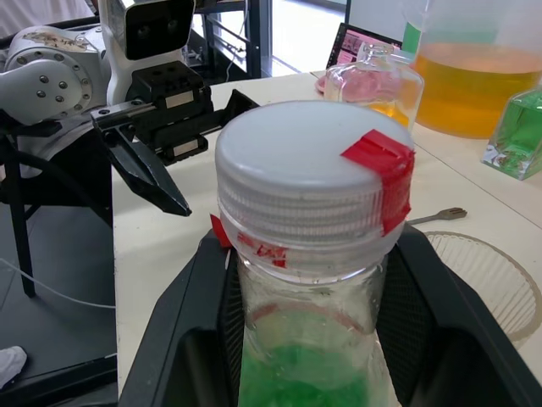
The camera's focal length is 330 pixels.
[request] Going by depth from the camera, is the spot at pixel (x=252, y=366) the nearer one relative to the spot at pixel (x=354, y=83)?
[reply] Yes.
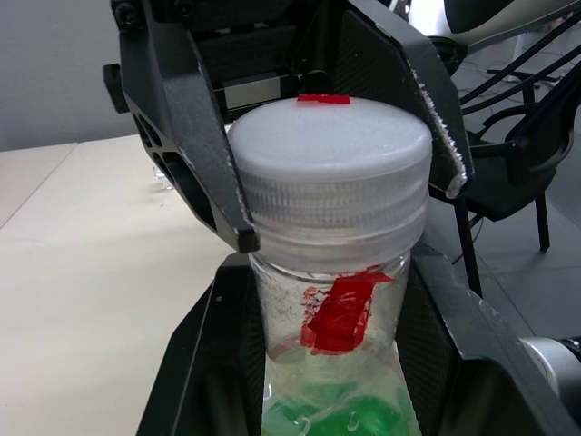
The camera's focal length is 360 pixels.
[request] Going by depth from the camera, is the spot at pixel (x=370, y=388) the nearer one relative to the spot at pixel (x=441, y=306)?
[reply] No.
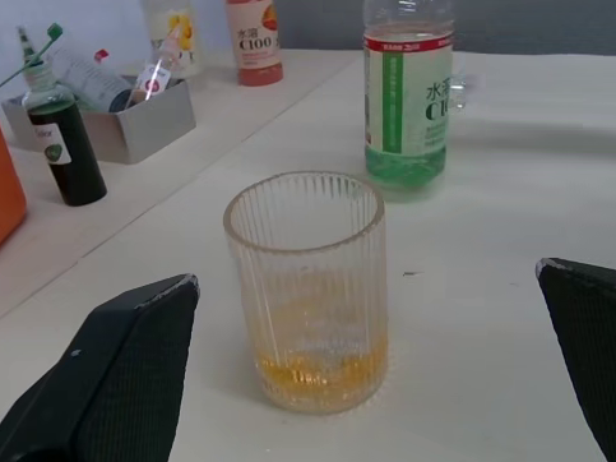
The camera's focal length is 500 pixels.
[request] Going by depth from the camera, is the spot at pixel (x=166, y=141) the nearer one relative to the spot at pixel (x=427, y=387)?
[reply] No.
